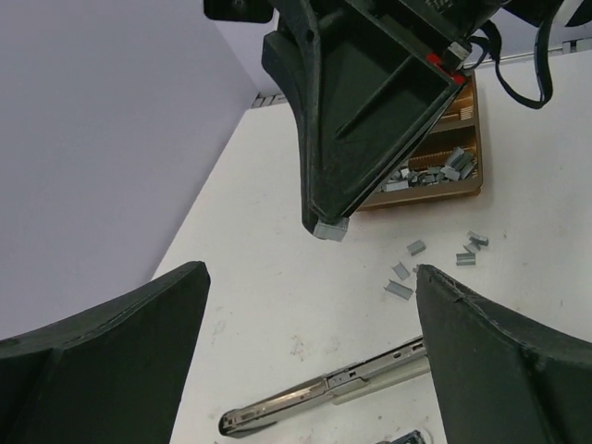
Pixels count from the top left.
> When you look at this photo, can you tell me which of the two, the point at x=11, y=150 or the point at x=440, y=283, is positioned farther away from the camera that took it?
the point at x=11, y=150
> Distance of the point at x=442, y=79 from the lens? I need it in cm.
16.6 centimetres
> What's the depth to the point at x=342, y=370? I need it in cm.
44.0 centimetres
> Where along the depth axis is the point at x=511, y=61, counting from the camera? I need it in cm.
64.4 centimetres
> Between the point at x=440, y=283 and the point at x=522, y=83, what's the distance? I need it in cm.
61.7 centimetres
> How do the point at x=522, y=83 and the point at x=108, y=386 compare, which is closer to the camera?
the point at x=108, y=386
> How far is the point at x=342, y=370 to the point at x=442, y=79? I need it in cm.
35.5 centimetres
